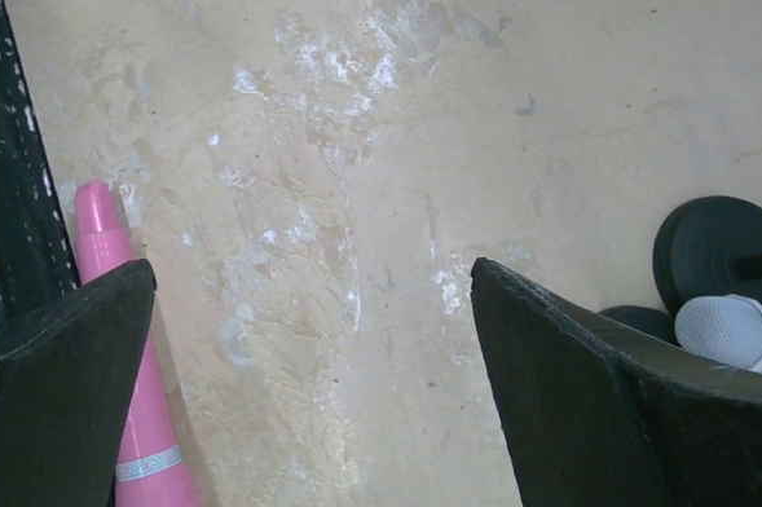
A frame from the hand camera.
How far ahead of the fingertips, along the gripper's axis, is the pink microphone?
(a) 3.2 in (b) 1.1 in (c) 0.6 in (d) 1.8 in
(c)
Relative to the gripper, how far over to the left or right is the pink microphone?
(a) left by 3.3 in (b) right by 3.3 in
(a)
